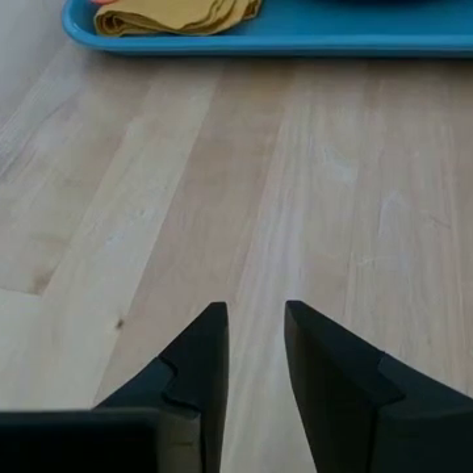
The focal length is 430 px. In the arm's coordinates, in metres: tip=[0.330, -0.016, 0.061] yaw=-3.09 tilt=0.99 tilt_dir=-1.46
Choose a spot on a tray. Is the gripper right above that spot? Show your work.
Tray: pixel (359, 37)
Going straight down, the gripper lands at: (257, 399)
Error right in the picture ≈ 0.074 m
Error up in the picture ≈ 0.197 m
Picture right, in the arm's axes = (cos(yaw), sin(yaw)) = (cos(-3.09), sin(-3.09)) = (-0.999, -0.052)
Picture up, in the arm's axes = (-sin(yaw), cos(yaw)) = (0.052, -0.999)
Move = error right · picture right + error up · picture up = 0.074 · (-0.999, -0.052) + 0.197 · (0.052, -0.999) = (-0.064, -0.201) m
Goal = tip + move = (0.330, -0.016) + (-0.064, -0.201) = (0.266, -0.217) m
Length of the move = √((-0.064)² + (-0.201)²) = 0.211 m
Lined up (within 0.02 m)? 0.211 ≥ 0.02, so no
